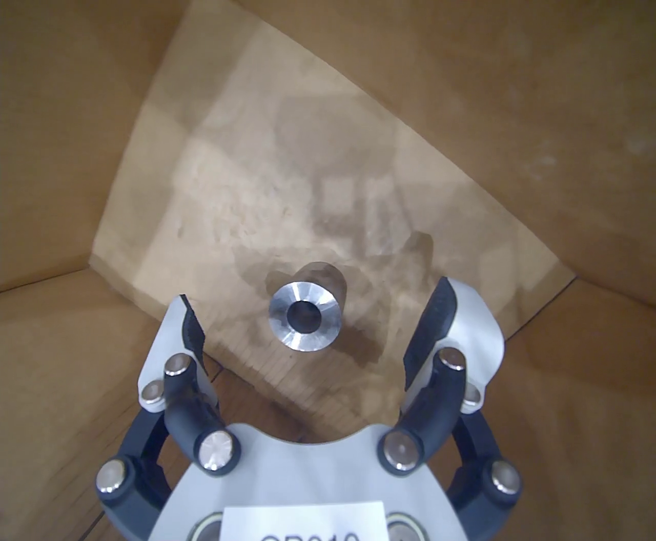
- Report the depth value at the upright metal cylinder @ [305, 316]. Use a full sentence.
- The upright metal cylinder @ [305, 316] appears at a camera distance of 13.5 centimetres.
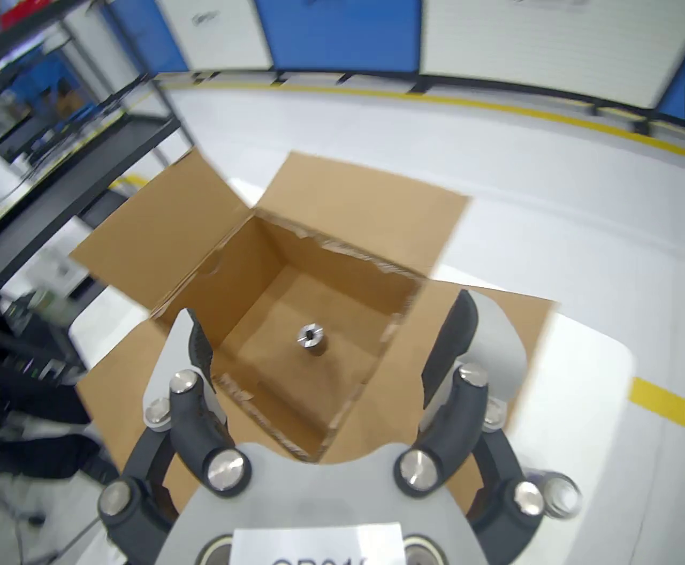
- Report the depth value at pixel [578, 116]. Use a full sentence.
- Pixel [578, 116] appears at a camera distance of 157.2 centimetres.
